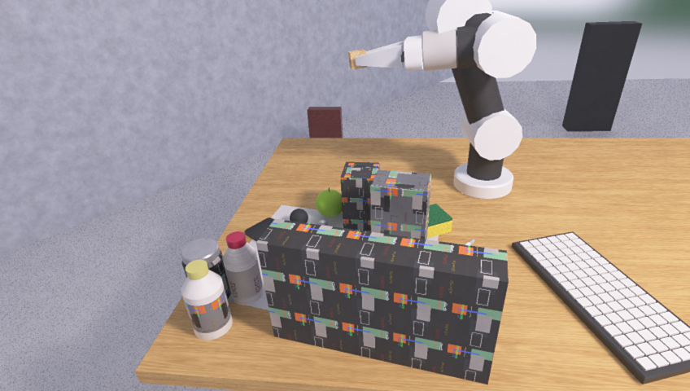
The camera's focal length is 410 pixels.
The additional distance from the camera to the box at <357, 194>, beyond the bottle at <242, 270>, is 6.4 inches.
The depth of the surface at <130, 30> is 94.8 inches.
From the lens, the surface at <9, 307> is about 76.6 inches away.
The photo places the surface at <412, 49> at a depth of 29.9 inches.
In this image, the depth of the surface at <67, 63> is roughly 88.1 inches.
